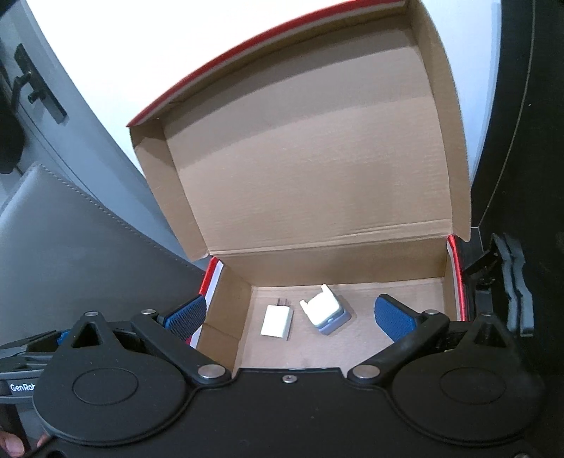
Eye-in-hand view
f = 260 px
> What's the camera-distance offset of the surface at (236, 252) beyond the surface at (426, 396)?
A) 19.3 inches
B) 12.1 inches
B)
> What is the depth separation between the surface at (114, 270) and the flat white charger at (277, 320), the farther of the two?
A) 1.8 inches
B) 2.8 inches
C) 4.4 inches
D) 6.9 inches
B)
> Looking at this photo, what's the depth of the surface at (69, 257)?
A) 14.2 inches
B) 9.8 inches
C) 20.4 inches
B)
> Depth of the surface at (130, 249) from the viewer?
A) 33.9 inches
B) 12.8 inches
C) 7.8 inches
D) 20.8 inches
B)
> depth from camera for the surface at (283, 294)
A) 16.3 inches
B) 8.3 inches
A)
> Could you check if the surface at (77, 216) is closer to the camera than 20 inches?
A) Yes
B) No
A)
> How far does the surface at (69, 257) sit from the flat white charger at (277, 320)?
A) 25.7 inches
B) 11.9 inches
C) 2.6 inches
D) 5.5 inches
B)
